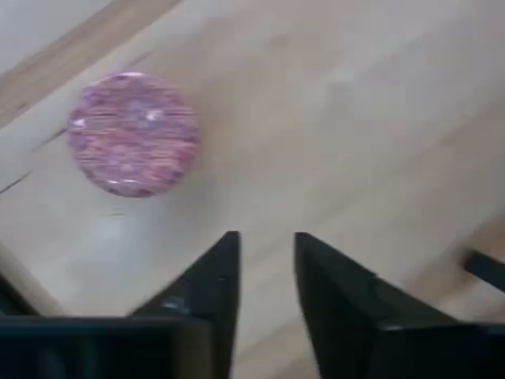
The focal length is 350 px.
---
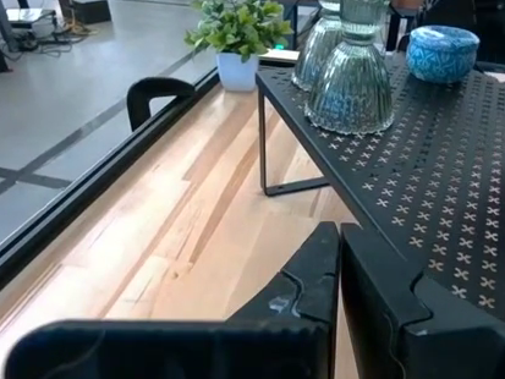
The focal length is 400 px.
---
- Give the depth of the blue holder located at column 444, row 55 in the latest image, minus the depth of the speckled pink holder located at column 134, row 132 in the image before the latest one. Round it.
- 0.18 metres
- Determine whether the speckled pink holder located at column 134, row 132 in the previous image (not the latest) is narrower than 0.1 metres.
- Yep
